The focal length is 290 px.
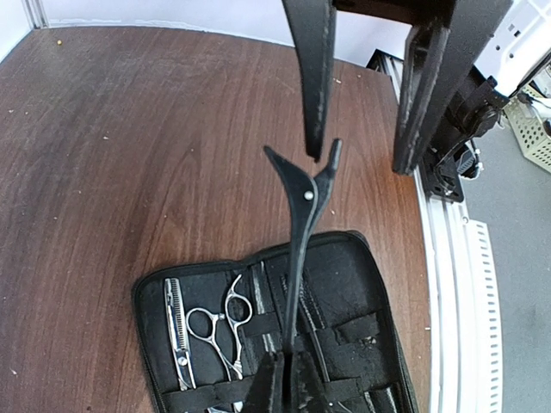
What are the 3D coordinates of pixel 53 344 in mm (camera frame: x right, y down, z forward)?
(-204, 115, 184)

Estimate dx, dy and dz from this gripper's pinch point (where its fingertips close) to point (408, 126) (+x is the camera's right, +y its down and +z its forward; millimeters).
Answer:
(43, -85, 0)

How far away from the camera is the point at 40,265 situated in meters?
0.208

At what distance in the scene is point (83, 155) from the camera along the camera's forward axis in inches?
10.43

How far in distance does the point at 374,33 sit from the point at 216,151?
388 mm

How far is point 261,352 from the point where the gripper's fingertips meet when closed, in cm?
14.3

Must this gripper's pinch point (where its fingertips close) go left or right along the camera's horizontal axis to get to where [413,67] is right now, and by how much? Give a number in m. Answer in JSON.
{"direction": "right", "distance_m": 0.055}

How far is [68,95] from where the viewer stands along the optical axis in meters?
0.293

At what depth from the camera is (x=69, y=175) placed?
25.1cm

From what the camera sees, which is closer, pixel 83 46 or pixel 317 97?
pixel 317 97

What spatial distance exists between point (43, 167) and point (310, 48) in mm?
325

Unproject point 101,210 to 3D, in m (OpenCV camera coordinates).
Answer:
(-0.178, -0.005, 0.247)

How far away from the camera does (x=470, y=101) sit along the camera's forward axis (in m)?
0.275

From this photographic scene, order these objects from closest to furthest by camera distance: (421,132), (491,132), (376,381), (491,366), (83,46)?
(421,132), (376,381), (491,366), (83,46), (491,132)

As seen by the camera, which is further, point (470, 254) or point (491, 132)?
point (491, 132)

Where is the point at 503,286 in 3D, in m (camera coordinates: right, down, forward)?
(0.306, 0.098, 0.315)

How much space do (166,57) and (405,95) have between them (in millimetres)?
377

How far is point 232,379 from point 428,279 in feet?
0.763

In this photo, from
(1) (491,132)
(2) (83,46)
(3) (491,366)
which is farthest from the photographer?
(1) (491,132)

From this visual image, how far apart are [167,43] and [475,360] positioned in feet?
1.986

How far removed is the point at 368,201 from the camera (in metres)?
0.320

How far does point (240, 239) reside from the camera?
0.881 feet

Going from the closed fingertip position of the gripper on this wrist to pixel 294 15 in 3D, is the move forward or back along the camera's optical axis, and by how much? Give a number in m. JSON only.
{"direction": "back", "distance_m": 0.018}

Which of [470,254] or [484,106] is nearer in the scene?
[484,106]

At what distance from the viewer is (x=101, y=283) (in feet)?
0.721

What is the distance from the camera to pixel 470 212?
0.353 m

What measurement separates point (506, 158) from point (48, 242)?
715 millimetres
